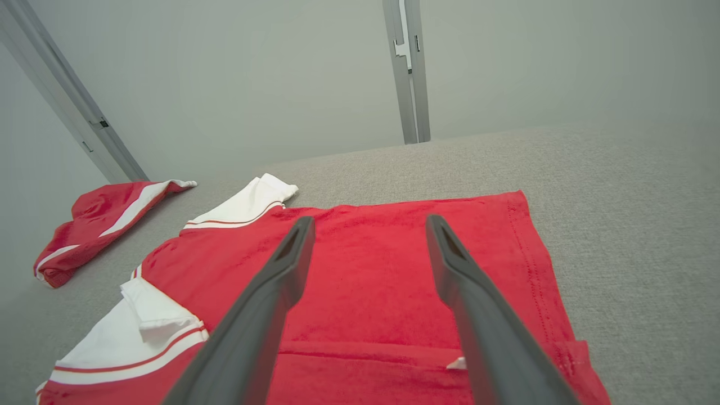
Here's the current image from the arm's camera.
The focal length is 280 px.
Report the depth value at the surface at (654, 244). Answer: 0.216 m
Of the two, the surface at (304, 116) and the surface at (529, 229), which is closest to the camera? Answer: The surface at (529, 229)
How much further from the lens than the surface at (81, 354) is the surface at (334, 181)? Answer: 0.163 m
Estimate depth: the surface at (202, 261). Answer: 0.322 m
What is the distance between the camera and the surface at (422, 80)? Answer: 0.699 m
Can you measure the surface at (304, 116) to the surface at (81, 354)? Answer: 0.678 m
